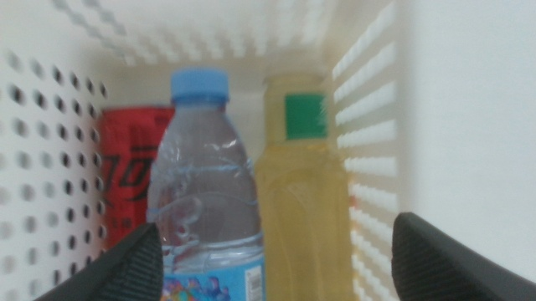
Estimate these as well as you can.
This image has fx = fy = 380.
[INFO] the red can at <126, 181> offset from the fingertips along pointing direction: 13.1 cm
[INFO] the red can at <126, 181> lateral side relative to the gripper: left
